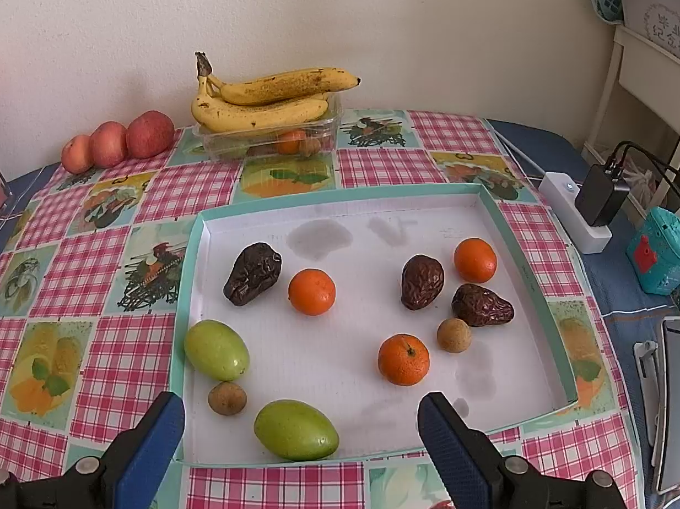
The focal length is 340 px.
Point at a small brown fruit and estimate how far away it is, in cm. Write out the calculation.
Position in the image: (228, 398)
Endpoints: (215, 386), (239, 411)
Apparent size = sqrt((239 - 215)**2 + (411 - 386)**2) = 35 px
Real size ~ 2.5 cm
Depth = focal length * real size / apparent size = 340 * 2.5 / 35 = 24.3 cm
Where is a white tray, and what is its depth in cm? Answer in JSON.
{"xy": [513, 375], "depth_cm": 22.7}
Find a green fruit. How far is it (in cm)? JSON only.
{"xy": [289, 427], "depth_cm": 19.7}
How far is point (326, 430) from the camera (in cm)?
19.9
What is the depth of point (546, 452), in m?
0.192
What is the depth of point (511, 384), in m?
0.223
